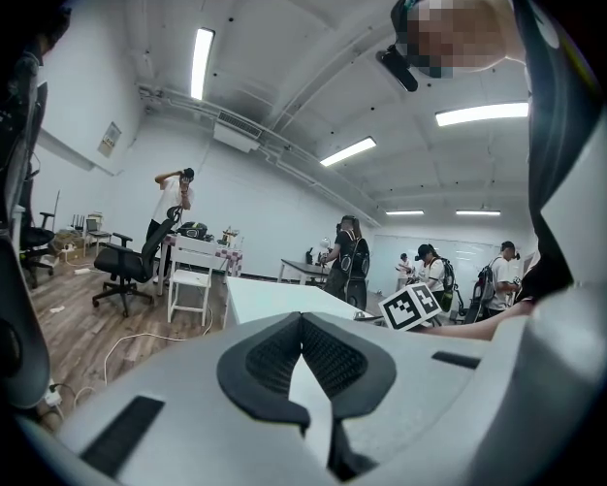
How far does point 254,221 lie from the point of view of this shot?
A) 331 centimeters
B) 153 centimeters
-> A) 331 centimeters
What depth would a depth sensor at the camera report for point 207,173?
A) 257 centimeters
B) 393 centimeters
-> A) 257 centimeters
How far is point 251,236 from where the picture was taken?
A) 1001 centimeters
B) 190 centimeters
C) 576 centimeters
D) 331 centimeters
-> D) 331 centimeters
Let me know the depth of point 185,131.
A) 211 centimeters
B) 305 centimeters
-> A) 211 centimeters
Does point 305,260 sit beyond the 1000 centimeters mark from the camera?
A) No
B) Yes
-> A) No
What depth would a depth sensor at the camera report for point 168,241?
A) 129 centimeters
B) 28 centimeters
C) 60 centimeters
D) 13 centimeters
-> A) 129 centimeters
